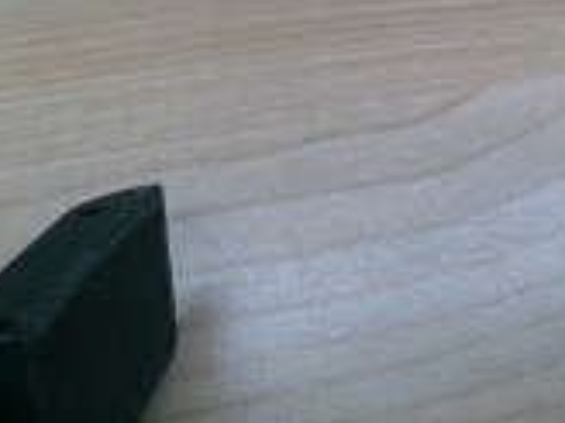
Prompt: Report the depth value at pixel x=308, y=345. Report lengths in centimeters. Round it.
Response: Maybe 11 centimeters.

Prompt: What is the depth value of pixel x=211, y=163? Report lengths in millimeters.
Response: 123 millimeters, roughly.

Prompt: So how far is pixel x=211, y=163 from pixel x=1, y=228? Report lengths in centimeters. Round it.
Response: roughly 3 centimeters

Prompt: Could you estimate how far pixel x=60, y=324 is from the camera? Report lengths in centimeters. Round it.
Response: Close to 7 centimeters.

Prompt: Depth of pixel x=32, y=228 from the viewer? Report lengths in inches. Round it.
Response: I'd estimate 5 inches.

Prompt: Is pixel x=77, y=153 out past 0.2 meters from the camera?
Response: No.

